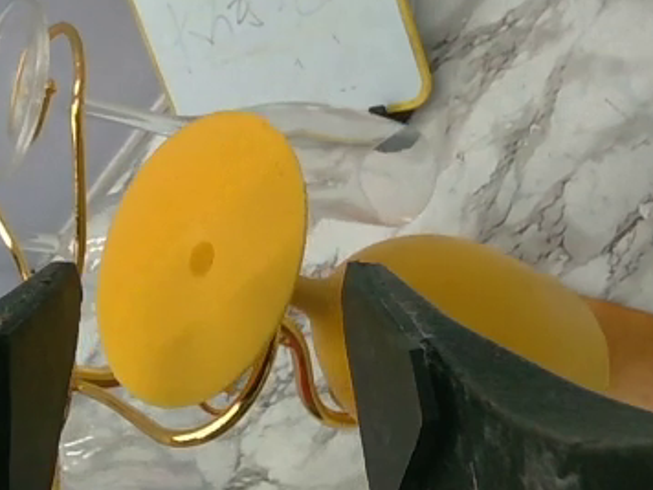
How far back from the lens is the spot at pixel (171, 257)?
18.4 centimeters.
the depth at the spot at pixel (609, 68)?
46.0 centimeters.
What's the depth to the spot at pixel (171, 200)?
18.9 centimeters.
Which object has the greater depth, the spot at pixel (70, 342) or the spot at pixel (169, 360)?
The spot at pixel (169, 360).
